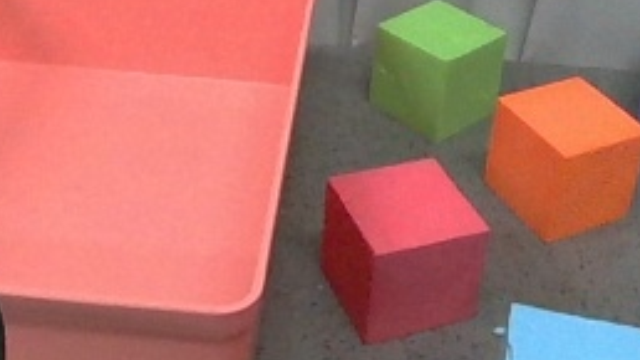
[request] How far is the coral bin from where the picture was taken?
[reply] 63.8 cm
[request] I'm curious how wide the green cube @ (437, 53) is.
[reply] 8.1 cm
[request] Tell me the width of the orange cube @ (564, 157) in the real world.
[reply] 8.5 cm
[request] In this picture, how far from the camera is the green cube @ (437, 53)?
[reply] 61.8 cm
